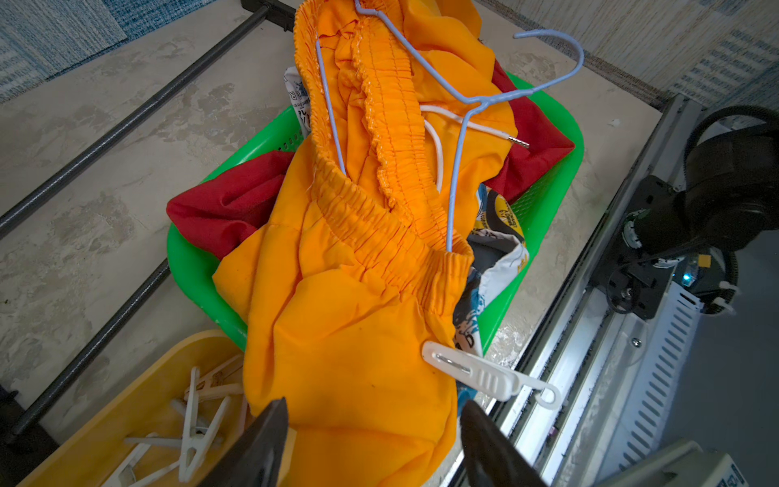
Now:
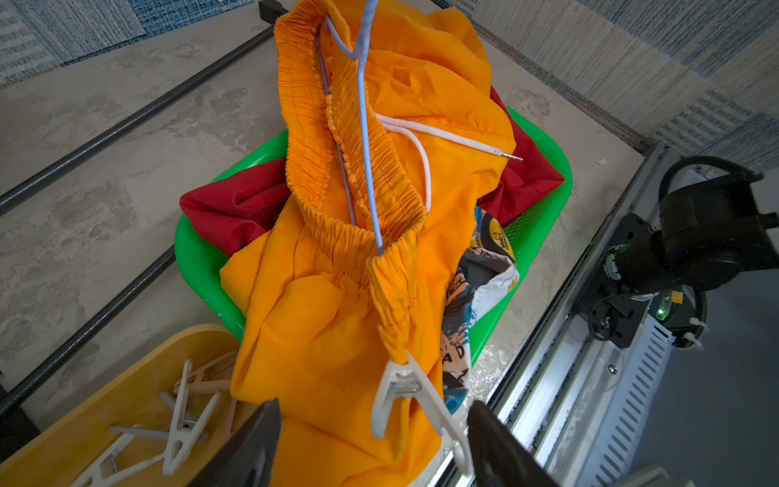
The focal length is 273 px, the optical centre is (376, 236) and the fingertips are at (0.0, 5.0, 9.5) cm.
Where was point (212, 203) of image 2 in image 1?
[200, 205]
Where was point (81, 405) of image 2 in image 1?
[92, 420]
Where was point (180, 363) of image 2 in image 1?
[188, 370]
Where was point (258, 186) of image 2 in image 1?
[247, 183]
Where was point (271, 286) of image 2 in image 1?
[276, 286]
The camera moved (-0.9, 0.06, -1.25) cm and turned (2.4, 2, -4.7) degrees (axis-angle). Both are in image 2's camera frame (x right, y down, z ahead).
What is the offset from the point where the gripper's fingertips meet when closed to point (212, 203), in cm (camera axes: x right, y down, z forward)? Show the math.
Same point in image 1: (200, 205)
Lens distortion: small
Corrected for the turn = (200, 205) rotated by (-2.4, -2, 4.7) degrees = (190, 201)
Parallax in x = 190 - 212 = -22 px
Pixels from centre = 190 - 376 = -186 px
Depth = (focal length * move right - pixels from centre * move ahead) / parallax = (273 * (-0.9) - (-186) * (-1.25)) / (-22) = (-245.7 - 232.5) / (-22) = -478.2 / (-22) = 21.7 cm
Right of the camera = (x - centre x) * depth / focal length = (212 - 376) * 21.7 / 273 = -13.0 cm
Down from the camera = (y - centre y) * depth / focal length = (203 - 236) * 21.7 / 273 = -2.6 cm
Offset = (right, down, depth) - fingertips = (-13.0, -2.6, 21.7) - (0.0, 5.0, 9.5) = (-13.0, -7.6, 12.2) cm
Is that point where the fingertips would close? no
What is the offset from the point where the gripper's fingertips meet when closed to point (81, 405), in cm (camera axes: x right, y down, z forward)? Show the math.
Same point in image 1: (92, 420)
Lens distortion: small
Corrected for the turn = (92, 420) rotated by (-2.4, -2, 4.7) degrees = (47, 419)
Parallax in x = 47 - 81 = -34 px
Pixels from centre = 47 - 376 = -329 px
Depth = (focal length * move right - pixels from centre * move ahead) / parallax = (273 * (-0.9) - (-329) * (-1.25)) / (-34) = (-245.7 - 411.25) / (-34) = -656.95 / (-34) = 19.3 cm
Right of the camera: about -20.9 cm
Down from the camera: about 11.3 cm
Offset = (right, down, depth) - fingertips = (-20.9, 11.3, 19.3) - (0.0, 5.0, 9.5) = (-20.9, 6.3, 9.8) cm
Is that point where the fingertips would close? no
